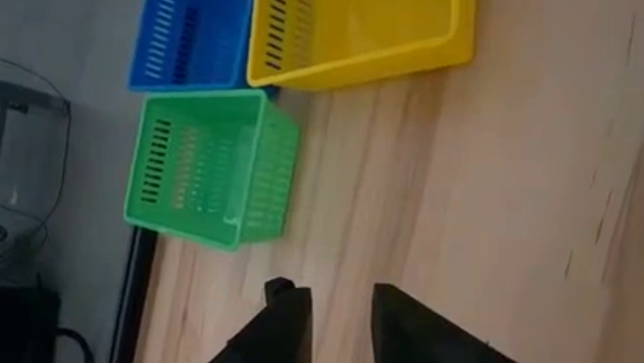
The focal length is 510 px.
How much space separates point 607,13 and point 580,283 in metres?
0.14

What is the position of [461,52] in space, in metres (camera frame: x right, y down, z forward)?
(0.080, -0.074, 0.301)

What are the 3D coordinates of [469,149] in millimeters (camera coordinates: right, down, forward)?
(88, -19, 310)

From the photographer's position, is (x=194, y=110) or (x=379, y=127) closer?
(x=379, y=127)

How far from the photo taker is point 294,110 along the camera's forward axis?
40.5 cm

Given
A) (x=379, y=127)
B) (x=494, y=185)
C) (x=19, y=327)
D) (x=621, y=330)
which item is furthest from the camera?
(x=19, y=327)

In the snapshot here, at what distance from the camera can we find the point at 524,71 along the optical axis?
30.0 cm

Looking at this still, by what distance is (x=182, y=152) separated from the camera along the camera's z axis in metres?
0.47

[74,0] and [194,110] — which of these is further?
[74,0]

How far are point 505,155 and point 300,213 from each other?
15.4 cm

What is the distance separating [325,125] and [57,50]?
107.48 inches

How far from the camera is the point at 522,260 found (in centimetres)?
28.0

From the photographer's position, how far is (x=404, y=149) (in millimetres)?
338

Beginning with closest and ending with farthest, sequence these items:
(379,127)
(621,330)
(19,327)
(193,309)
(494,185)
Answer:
(621,330) → (494,185) → (379,127) → (193,309) → (19,327)

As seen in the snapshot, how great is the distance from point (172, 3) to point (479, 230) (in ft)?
1.19

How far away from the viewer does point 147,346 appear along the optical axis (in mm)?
470

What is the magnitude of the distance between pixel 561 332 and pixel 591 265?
0.04m

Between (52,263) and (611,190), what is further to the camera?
(52,263)

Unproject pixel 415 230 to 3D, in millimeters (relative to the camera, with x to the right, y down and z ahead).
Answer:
(59, 32, 323)

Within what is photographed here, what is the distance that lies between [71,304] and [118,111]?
88.4 centimetres

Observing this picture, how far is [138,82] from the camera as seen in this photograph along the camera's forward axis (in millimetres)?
473

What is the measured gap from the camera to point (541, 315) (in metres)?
0.27

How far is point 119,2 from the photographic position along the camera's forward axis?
2306mm
